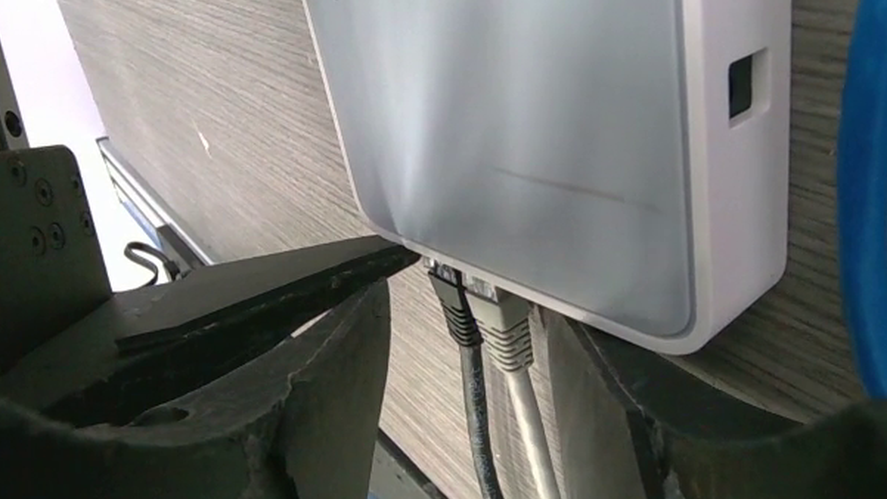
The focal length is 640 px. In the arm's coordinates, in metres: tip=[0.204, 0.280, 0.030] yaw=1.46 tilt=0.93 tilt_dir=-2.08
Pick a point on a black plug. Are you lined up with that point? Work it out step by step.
Black plug: pixel (447, 291)
Where the gripper would land if it went straight down: (463, 297)
Error right in the image ≈ -0.009 m
Error up in the image ≈ -0.005 m
Image right, in the arm's axes = (cos(yaw), sin(yaw)) = (cos(1.46), sin(1.46)) = (0.111, 0.994)
Image up, in the arm's axes = (-sin(yaw), cos(yaw)) = (-0.994, 0.111)
Move = error right × image right + error up × image up = -0.009 × (0.111, 0.994) + (-0.005) × (-0.994, 0.111) = (0.004, -0.010) m
New position = tip + move = (0.204, 0.280) + (0.004, -0.010) = (0.208, 0.270) m
Distance to move = √(0.004² + (-0.010)²) = 0.011 m
Lined up (within 0.02 m)? 0.011 < 0.02, so yes
